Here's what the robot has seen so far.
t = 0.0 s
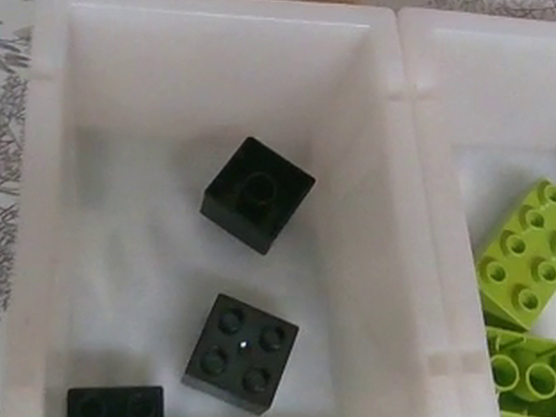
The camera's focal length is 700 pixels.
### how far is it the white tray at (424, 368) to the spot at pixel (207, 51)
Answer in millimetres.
Estimated: 127 millimeters.

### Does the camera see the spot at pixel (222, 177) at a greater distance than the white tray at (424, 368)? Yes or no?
Yes

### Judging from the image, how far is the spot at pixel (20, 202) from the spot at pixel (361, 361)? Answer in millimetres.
It's about 125 millimeters.

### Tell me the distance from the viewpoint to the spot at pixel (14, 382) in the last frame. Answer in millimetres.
The spot at pixel (14, 382) in the last frame sits about 169 millimeters away.

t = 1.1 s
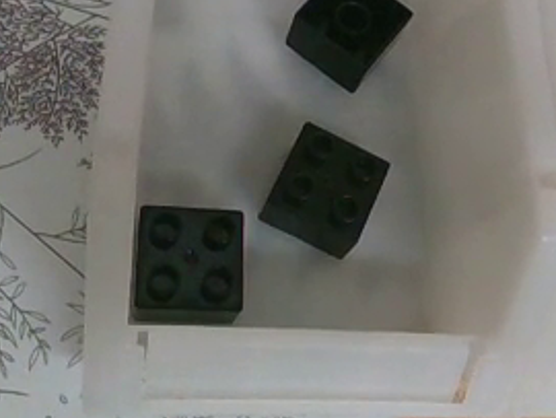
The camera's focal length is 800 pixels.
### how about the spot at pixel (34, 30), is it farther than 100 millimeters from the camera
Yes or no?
Yes

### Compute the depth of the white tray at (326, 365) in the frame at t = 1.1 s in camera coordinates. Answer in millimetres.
I'd say 219 millimeters.

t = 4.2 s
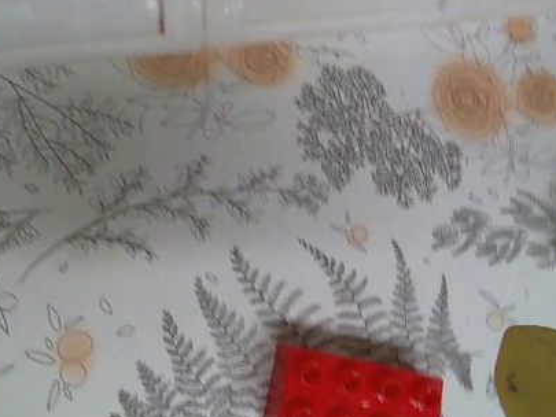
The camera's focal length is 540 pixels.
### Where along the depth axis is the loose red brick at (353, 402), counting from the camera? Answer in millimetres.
Its depth is about 208 millimeters.

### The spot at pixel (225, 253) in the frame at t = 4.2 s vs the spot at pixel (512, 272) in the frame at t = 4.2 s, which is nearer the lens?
Should be the spot at pixel (225, 253) in the frame at t = 4.2 s.

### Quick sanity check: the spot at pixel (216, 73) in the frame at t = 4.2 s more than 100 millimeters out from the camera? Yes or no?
Yes

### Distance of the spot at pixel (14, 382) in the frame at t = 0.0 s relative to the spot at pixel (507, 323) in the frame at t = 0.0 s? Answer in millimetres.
Around 189 millimeters.

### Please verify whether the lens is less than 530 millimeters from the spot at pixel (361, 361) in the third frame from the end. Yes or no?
Yes

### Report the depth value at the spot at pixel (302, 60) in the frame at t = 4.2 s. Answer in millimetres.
Estimated at 245 millimeters.

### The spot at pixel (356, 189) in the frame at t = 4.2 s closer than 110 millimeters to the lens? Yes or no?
No

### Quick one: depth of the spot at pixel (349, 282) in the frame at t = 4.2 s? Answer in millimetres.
Around 236 millimeters.

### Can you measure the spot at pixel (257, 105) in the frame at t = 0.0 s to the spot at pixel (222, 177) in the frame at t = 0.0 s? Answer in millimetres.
Around 32 millimeters, point to point.

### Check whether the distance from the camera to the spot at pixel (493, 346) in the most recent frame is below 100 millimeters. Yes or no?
No

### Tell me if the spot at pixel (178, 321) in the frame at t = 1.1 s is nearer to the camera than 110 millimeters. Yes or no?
No

